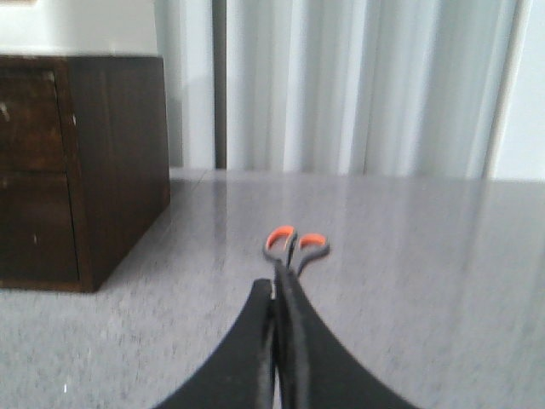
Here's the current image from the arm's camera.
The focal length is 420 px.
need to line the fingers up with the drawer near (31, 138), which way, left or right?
Left.

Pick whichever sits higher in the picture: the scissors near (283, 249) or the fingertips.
The scissors near (283, 249).

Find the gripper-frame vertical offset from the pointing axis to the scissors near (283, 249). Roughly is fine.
7 inches down.

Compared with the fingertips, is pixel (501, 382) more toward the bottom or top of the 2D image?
Bottom.

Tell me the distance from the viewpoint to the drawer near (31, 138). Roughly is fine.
14 inches.

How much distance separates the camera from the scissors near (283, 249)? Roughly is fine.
20 inches.

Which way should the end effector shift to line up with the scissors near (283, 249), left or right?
Right.

